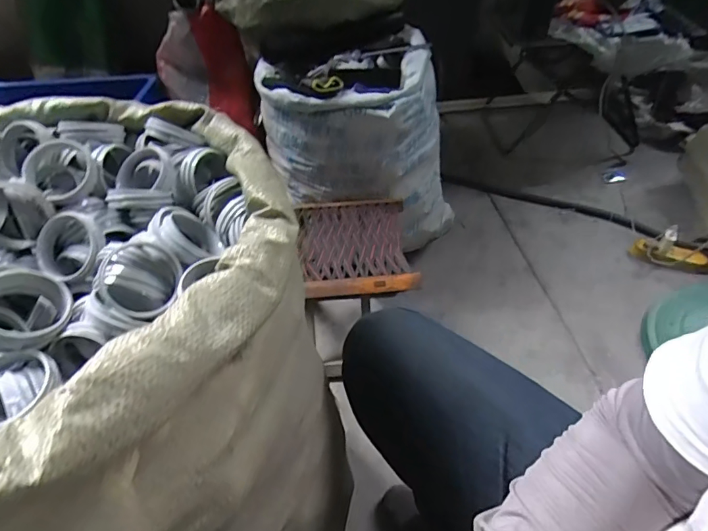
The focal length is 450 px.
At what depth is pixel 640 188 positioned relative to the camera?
4.468ft

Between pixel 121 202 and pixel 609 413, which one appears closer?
pixel 609 413

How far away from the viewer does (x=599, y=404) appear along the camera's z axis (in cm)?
38.0

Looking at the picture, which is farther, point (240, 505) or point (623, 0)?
point (623, 0)

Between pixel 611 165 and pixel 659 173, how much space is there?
0.135 meters

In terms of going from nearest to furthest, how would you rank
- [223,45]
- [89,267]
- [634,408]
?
[634,408]
[89,267]
[223,45]

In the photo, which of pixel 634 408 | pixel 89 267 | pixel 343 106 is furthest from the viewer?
pixel 343 106

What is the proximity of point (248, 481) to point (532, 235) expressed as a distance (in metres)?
1.144

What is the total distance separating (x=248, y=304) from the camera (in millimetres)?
314

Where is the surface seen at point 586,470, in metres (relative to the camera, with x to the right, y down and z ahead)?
(0.174, 0.153, 0.336)

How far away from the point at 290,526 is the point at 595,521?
0.276 meters

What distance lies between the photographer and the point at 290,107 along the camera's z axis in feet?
2.982

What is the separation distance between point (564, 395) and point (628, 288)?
36.9 cm

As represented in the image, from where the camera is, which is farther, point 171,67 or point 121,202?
point 171,67

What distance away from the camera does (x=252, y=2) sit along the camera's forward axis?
0.997 m

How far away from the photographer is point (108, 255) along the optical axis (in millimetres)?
358

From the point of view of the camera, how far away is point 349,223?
943 millimetres

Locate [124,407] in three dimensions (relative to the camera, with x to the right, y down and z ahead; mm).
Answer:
(-128, 79, 250)

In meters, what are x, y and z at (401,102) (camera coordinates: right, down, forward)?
(0.096, -0.327, 0.901)

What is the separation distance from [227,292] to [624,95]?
1.655m

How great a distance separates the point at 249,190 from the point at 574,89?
1.668m

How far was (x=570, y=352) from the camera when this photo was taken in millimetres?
1032

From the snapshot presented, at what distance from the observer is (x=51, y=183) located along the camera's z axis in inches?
17.31
